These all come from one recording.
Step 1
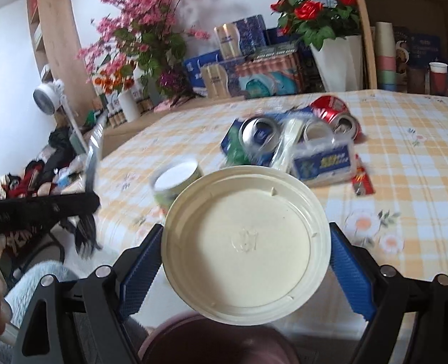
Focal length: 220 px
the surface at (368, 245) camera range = 166 mm
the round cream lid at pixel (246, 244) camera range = 116 mm
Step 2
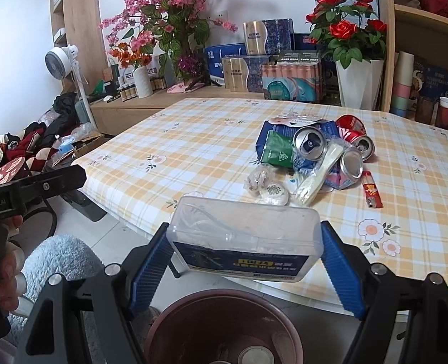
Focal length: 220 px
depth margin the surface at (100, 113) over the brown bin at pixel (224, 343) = 986 mm
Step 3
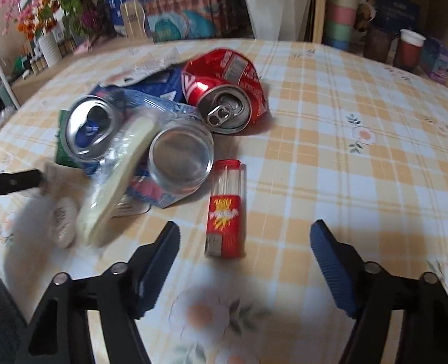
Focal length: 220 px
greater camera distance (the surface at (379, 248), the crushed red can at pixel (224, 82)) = the crushed red can at pixel (224, 82)
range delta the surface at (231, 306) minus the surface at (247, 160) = -71 mm
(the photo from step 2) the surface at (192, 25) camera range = 940 mm
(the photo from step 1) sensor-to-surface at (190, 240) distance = 122 mm
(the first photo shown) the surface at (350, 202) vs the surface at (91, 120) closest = the surface at (350, 202)
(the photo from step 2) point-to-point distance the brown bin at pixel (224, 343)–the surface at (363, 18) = 1101 mm
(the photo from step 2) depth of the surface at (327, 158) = 300 mm
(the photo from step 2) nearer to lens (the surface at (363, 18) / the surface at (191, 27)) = the surface at (363, 18)
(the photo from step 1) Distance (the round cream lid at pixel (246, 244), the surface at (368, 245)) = 133 mm
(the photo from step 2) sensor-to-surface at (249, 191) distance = 337 mm
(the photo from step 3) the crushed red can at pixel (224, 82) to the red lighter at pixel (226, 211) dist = 107 mm
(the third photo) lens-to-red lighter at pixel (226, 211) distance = 154 mm
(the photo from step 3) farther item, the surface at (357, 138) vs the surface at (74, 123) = the surface at (357, 138)
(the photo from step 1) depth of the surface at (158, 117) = 1062 mm
